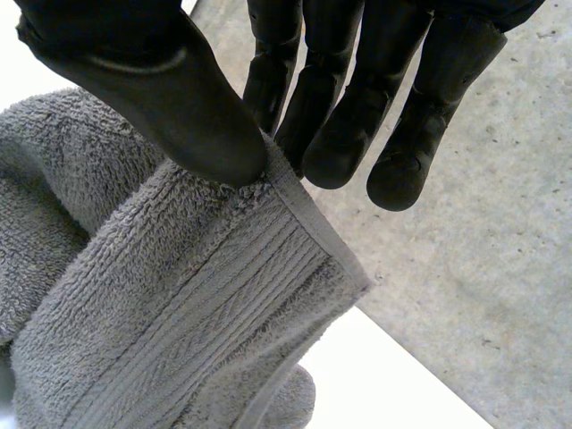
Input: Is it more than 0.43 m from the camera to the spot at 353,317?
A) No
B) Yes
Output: B) Yes
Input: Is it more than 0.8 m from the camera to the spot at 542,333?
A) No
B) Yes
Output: A) No
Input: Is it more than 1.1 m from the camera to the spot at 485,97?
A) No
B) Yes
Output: A) No
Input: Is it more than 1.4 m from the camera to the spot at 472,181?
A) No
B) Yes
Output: A) No
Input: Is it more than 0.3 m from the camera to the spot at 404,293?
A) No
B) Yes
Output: B) Yes
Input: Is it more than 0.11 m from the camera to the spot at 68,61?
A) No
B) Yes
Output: A) No
